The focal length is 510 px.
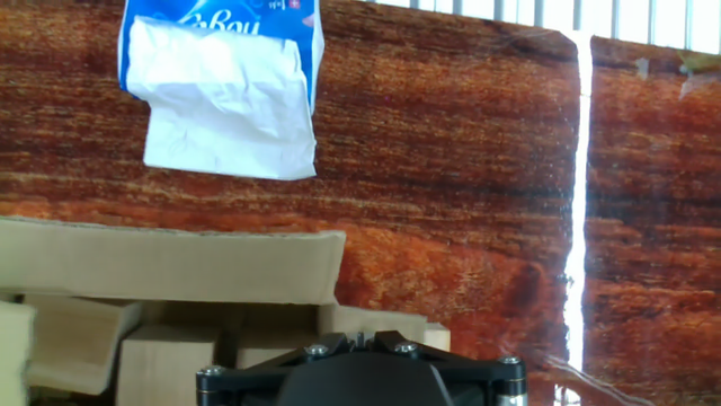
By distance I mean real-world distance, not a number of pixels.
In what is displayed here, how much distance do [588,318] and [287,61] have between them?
1.168 ft

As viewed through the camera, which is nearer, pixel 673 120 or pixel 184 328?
pixel 184 328

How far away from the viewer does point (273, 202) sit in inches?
16.91

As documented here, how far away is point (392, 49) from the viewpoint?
0.452 metres

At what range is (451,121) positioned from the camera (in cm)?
46.0

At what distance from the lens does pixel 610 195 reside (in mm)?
488

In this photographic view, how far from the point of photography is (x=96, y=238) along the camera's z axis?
0.767ft

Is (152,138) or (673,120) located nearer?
(152,138)

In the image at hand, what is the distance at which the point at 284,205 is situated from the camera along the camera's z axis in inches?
16.97

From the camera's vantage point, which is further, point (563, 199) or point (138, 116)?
point (563, 199)

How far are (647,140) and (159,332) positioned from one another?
469 millimetres

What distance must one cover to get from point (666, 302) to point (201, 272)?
0.449 metres

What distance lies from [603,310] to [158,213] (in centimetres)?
40.9

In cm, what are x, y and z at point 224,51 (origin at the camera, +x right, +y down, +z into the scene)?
(-10.3, -11.7, 37.5)

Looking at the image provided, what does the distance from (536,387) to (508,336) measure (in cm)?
5.4

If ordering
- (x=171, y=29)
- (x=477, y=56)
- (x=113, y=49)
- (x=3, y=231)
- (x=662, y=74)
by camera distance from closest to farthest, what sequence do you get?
(x=3, y=231)
(x=171, y=29)
(x=113, y=49)
(x=477, y=56)
(x=662, y=74)

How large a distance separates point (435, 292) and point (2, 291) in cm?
31.6

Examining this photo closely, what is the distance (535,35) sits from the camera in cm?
47.7

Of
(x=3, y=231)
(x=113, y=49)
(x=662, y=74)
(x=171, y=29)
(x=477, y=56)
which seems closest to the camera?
(x=3, y=231)

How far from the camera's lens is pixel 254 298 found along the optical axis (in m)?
0.275

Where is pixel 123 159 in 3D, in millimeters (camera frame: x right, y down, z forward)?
(-193, -41, 409)

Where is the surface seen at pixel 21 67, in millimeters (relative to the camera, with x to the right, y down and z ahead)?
(-268, -112, 397)

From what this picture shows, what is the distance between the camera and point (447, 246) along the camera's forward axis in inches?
17.97
